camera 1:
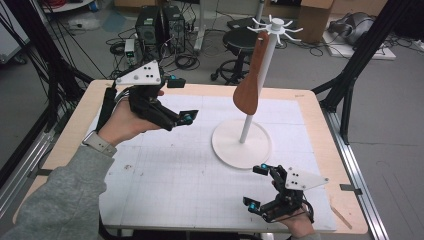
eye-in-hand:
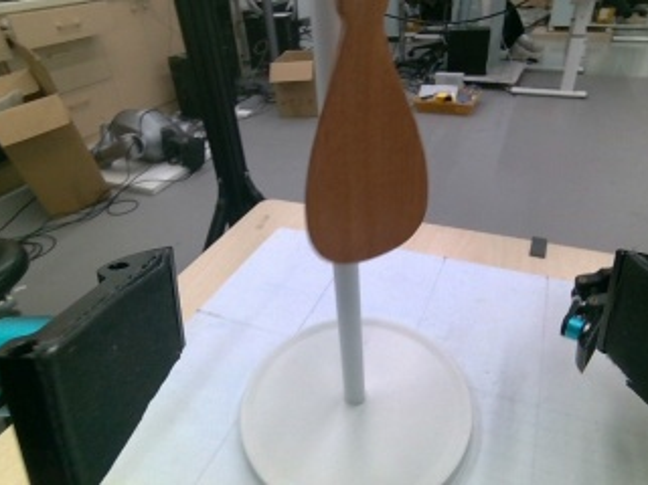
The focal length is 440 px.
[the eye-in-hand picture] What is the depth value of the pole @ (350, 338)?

Approx. 0.348 meters

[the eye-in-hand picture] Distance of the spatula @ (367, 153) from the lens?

Approx. 0.223 meters

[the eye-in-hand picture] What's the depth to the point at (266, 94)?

Approx. 3.415 meters

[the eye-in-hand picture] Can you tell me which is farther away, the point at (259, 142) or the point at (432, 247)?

The point at (259, 142)

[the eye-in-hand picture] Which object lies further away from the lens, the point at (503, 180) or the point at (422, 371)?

The point at (503, 180)

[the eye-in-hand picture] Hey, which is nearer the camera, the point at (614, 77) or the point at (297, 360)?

The point at (297, 360)

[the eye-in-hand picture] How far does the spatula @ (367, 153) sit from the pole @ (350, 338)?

Approx. 0.175 meters

